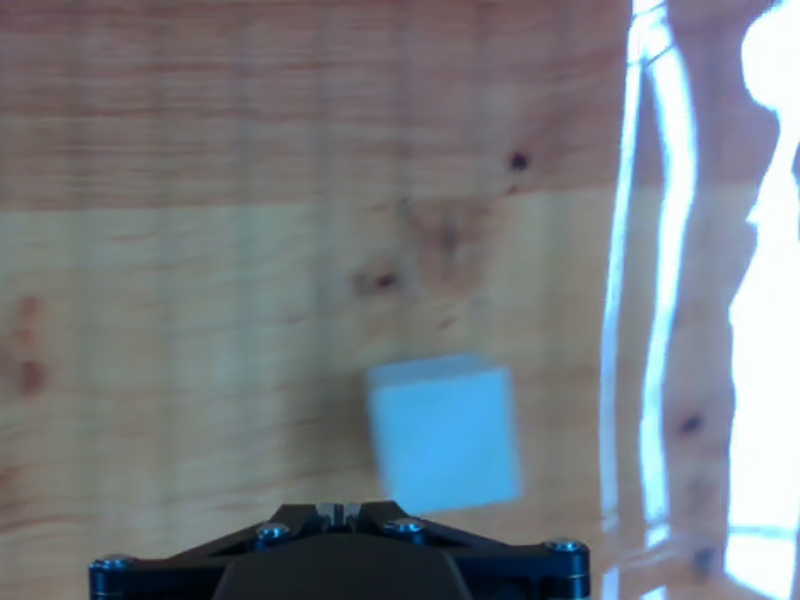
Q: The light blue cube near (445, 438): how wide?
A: About 0.062m
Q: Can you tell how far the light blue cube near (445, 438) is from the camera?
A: About 0.342m
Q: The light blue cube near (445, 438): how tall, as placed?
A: About 0.061m
